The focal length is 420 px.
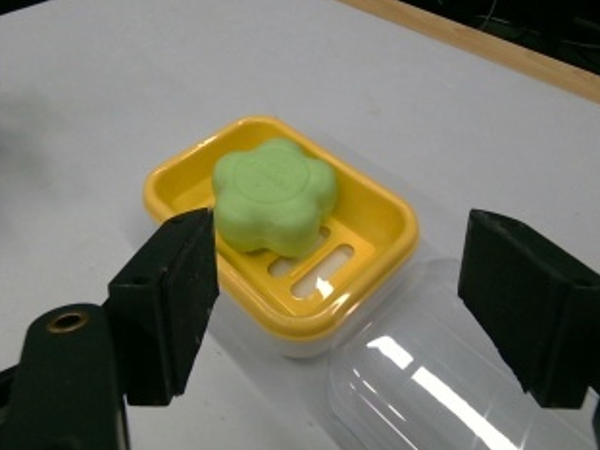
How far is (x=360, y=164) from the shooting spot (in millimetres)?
277

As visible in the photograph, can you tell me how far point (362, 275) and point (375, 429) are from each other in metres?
0.065

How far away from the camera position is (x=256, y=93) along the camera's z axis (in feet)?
1.080

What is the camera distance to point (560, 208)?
24.9 centimetres

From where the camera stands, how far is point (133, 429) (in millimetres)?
179

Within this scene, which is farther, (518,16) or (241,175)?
(518,16)

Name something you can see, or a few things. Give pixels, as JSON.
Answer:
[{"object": "clear lid", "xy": [435, 397]}]

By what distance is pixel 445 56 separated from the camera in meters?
0.355

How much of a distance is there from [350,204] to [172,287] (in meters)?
0.165

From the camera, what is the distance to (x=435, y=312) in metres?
0.209

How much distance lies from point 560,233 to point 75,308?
252 millimetres

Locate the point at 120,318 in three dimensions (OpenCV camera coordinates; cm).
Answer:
(-3.0, 1.5, 6.9)

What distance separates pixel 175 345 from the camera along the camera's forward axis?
0.073 m

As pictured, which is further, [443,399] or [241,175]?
[241,175]

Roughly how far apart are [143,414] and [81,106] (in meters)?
0.246

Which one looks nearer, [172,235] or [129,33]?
[172,235]

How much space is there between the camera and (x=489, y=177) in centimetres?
26.6

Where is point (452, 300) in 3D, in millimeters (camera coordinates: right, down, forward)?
(78, 39, 212)
